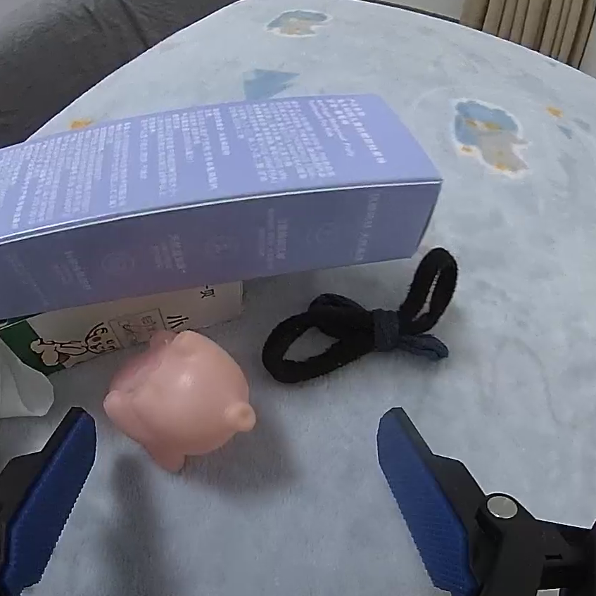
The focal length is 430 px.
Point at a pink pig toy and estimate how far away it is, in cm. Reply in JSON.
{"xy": [182, 403], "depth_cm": 10.0}
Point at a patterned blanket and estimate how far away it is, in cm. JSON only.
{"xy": [585, 227], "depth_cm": 17.1}
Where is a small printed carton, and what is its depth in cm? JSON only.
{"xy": [118, 326], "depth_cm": 13.8}
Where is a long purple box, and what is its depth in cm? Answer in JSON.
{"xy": [163, 205], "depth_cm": 9.2}
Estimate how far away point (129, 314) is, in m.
0.13
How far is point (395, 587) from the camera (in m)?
0.10
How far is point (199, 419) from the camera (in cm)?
9.9
